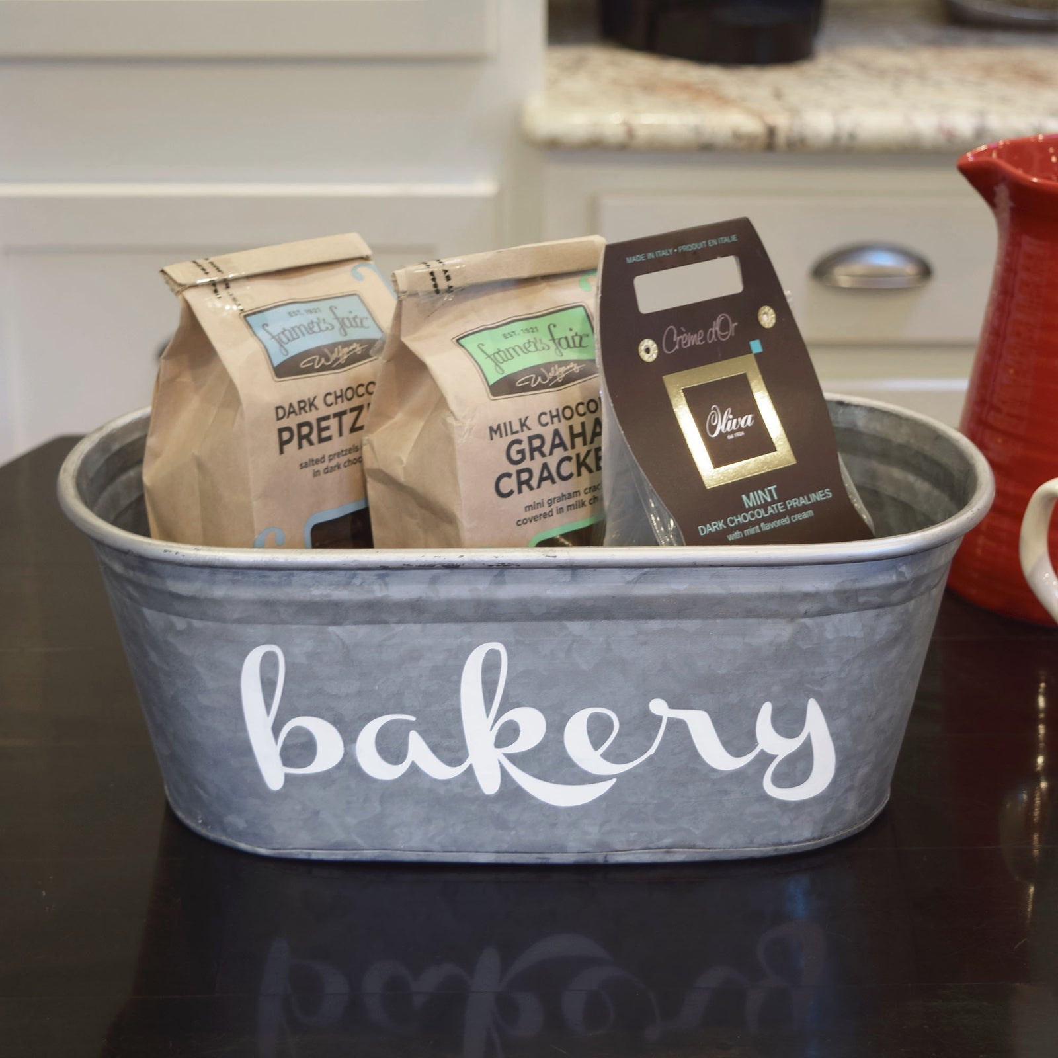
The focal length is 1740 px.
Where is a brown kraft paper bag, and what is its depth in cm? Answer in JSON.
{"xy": [268, 397], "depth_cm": 67.0}
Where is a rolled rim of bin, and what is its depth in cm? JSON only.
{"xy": [534, 553], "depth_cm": 58.5}
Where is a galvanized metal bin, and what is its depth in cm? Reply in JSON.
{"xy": [535, 671], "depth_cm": 61.0}
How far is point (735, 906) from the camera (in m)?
0.63
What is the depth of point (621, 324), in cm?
66.0
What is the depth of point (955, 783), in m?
0.70
